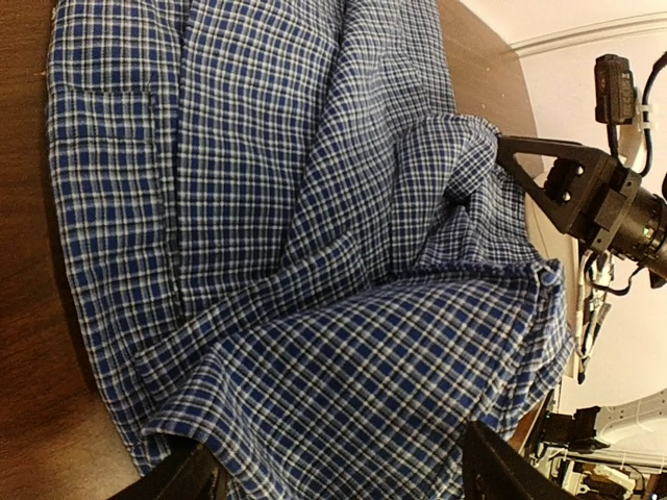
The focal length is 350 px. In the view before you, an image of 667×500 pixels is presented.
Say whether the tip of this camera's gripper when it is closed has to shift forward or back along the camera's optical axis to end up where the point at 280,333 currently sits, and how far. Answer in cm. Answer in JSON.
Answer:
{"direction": "forward", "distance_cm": 2.7}

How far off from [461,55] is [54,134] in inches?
15.59

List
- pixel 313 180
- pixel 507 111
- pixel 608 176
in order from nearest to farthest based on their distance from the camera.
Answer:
pixel 313 180, pixel 608 176, pixel 507 111

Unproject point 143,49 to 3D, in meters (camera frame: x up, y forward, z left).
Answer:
(0.076, 0.096, 0.071)

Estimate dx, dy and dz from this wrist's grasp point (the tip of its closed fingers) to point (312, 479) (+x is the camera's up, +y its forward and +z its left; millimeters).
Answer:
(-22, 10, 11)

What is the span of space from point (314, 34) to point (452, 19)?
288 millimetres

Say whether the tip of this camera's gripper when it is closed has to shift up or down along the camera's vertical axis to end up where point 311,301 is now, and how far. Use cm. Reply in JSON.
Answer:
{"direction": "up", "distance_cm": 3.5}

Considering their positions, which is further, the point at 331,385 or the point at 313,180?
the point at 313,180

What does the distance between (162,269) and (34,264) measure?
0.048m

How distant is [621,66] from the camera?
0.555 feet

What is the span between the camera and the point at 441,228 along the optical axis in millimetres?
214

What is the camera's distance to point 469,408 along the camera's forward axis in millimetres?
104

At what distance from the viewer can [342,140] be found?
0.547 feet

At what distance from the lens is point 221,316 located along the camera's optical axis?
0.413 ft

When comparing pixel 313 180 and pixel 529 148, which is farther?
pixel 529 148

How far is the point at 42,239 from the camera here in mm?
89

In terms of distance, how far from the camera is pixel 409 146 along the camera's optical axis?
20.3 cm

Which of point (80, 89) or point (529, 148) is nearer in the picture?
point (80, 89)

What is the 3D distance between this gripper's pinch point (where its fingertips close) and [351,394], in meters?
0.019

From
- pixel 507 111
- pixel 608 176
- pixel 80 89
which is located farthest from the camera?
pixel 507 111

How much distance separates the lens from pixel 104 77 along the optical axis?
0.088 m

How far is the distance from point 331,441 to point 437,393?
39 millimetres

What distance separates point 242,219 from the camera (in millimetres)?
141

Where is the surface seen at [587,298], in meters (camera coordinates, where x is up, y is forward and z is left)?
(-0.053, 0.409, -0.344)

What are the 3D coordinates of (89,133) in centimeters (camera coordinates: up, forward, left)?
(4.1, 8.8, 8.1)

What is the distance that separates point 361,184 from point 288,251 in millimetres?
52

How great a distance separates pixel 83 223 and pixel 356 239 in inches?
4.79
